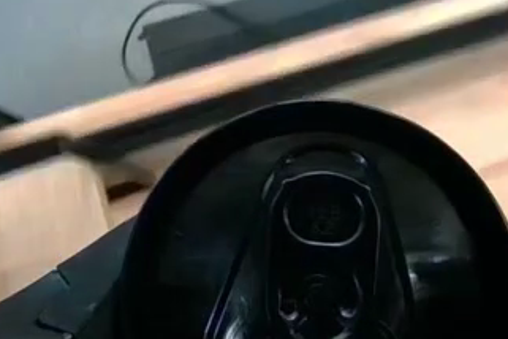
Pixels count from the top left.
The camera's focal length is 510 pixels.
distance, fingertips to the lid at (323, 246)	3.9 cm
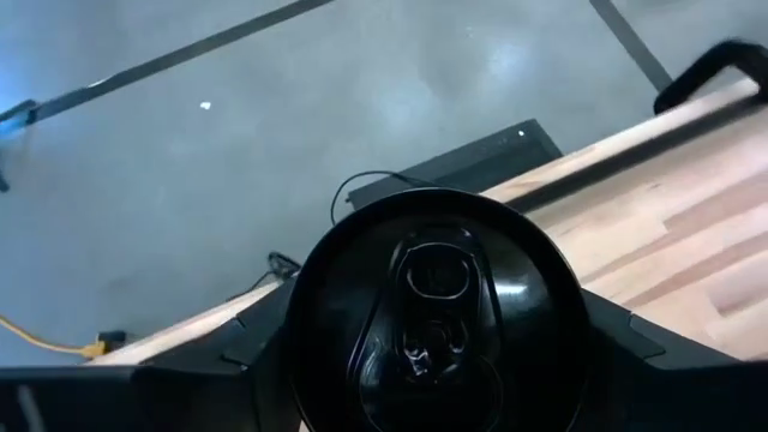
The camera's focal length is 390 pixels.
distance, fingertips to the can at (438, 317)	3.8 cm
